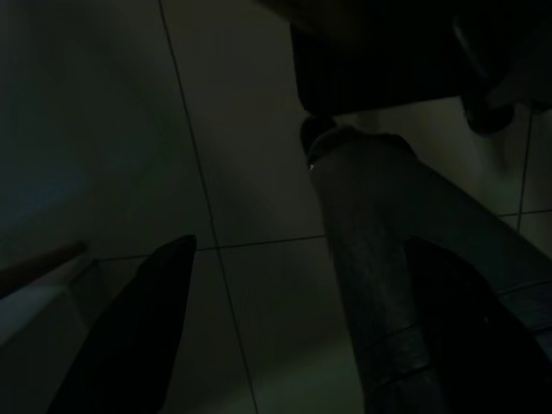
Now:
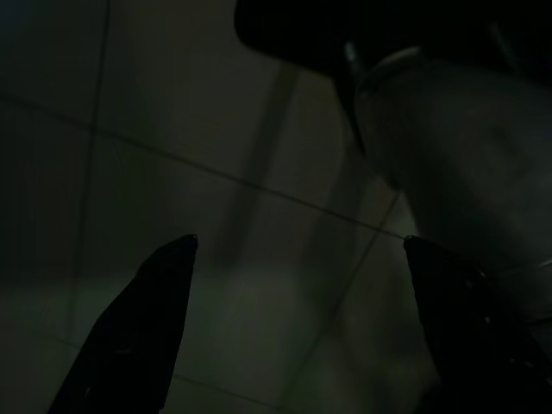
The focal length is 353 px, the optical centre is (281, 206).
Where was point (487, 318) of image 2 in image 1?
on the gripper
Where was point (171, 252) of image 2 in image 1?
on the gripper
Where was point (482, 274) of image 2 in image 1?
on the gripper
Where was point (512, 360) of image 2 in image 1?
on the gripper
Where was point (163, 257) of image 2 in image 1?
on the gripper
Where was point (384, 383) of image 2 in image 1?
out of view
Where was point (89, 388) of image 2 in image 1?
on the gripper
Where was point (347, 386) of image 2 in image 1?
out of view
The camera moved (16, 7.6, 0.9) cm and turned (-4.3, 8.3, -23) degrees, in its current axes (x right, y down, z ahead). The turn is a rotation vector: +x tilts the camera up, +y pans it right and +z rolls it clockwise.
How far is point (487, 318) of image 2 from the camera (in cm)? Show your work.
Match in image 1: it moves with the camera, so can't triangulate
Depth ≈ 7.2 cm
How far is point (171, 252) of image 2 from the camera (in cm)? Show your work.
Match in image 1: it moves with the camera, so can't triangulate
Depth ≈ 9.6 cm
